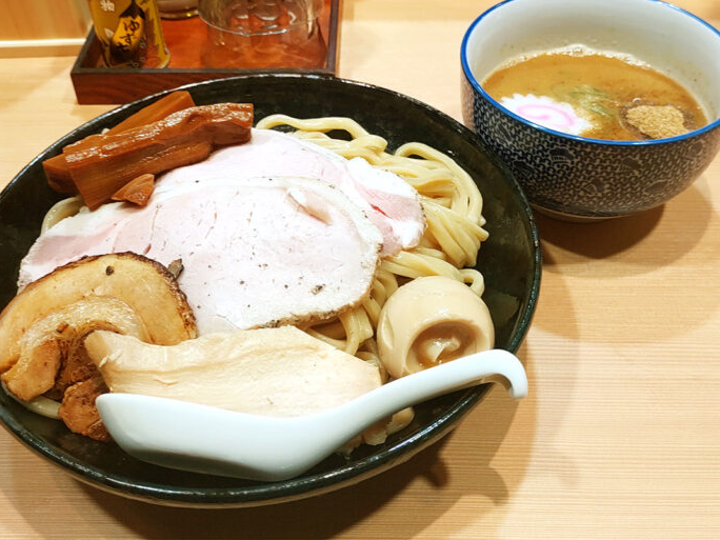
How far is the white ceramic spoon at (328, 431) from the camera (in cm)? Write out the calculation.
Edge pixels: (114, 439), (526, 393)
True size across the view ≈ 14.8 cm
Apparent size = √((526 − 114)² + (439 − 393)²) = 415 px
Focal length ≈ 690 px
Depth = focal length × true size / apparent size = 690 × 14.8 / 415 = 24.6 cm
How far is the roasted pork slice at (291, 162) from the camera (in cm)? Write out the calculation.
Edge pixels: (173, 171), (419, 242)
True size across the view ≈ 13.1 cm
Apparent size = √((419 − 173)² + (242 − 171)²) = 256 px
Depth = focal length × true size / apparent size = 690 × 13.1 / 256 = 35.3 cm
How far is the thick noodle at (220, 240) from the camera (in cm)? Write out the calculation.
Edge pixels: (40, 228), (493, 336)
True size across the view ≈ 24.1 cm
Apparent size = √((493 − 40)² + (336 − 228)²) = 466 px
Depth = focal length × true size / apparent size = 690 × 24.1 / 466 = 35.7 cm
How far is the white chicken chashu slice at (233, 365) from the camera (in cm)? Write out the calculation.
Edge pixels: (98, 371), (378, 371)
True size across the view ≈ 10.6 cm
Apparent size = 378 − 98 = 280 px
Depth = focal length × true size / apparent size = 690 × 10.6 / 280 = 26.1 cm
